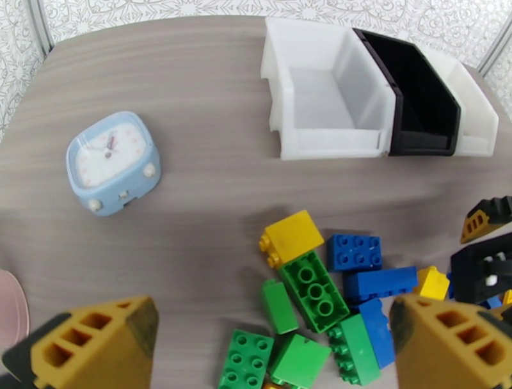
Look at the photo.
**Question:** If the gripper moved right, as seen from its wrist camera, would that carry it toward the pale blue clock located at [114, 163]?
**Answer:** No

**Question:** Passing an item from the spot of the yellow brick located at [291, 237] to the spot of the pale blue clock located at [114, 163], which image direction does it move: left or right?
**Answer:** Left

